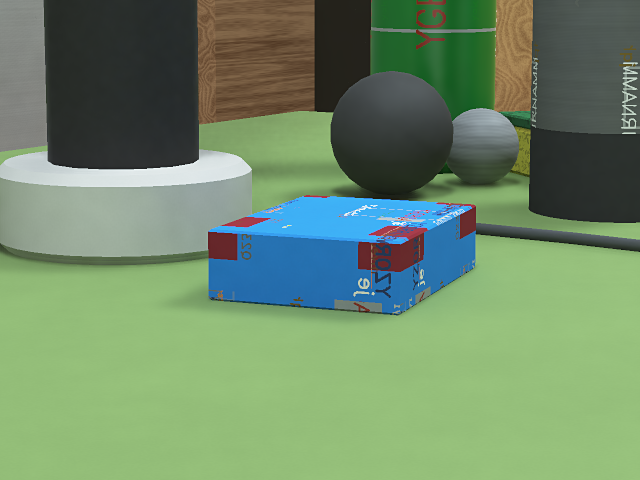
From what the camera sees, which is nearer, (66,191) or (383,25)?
(66,191)

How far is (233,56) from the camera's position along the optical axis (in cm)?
328.9

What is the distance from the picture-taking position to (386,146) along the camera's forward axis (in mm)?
805

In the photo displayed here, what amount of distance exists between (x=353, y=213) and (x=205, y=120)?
2.683m

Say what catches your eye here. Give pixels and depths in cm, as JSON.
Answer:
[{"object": "box", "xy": [342, 253], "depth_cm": 56.0}]

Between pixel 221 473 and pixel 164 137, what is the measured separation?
295 mm

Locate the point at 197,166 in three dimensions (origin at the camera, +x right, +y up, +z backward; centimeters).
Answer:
(-4.9, 2.9, -66.9)

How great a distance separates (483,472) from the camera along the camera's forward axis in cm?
38.8

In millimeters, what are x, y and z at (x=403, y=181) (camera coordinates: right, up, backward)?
(41, 29, -817)

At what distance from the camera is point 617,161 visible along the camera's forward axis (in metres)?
0.747

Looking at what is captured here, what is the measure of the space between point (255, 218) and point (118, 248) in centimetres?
6.9

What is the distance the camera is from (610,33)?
73.8cm

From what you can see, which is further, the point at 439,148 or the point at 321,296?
the point at 439,148

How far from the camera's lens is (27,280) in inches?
24.27

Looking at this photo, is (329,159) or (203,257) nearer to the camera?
(203,257)

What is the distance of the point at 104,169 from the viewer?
659 millimetres

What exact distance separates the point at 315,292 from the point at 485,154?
30.8cm

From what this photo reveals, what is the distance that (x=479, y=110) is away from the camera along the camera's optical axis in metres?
0.866
